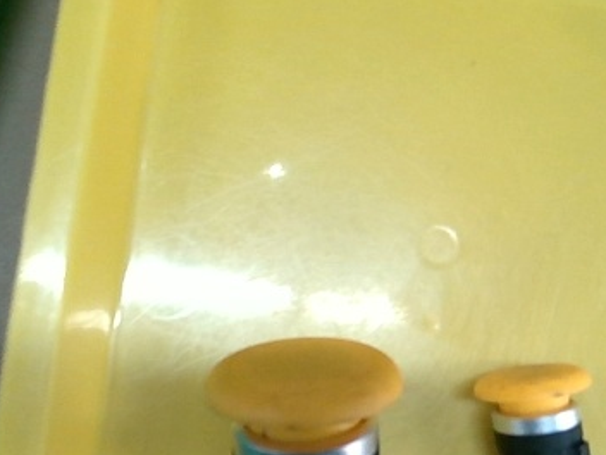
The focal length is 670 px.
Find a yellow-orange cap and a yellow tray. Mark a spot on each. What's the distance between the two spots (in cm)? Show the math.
Yellow-orange cap: pixel (532, 390), depth: about 21.4 cm
Yellow tray: pixel (463, 114), depth: about 25.3 cm
Difference across the image: about 9.9 cm
Depth difference = 25.3 - 21.4 = 3.9 cm
Straight-line distance = sqrt(difference across the image^2 + depth difference^2) = sqrt(9.9^2 + 3.9^2) = 10.6 cm
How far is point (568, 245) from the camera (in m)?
0.26
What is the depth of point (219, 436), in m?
0.22
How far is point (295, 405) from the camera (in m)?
0.12
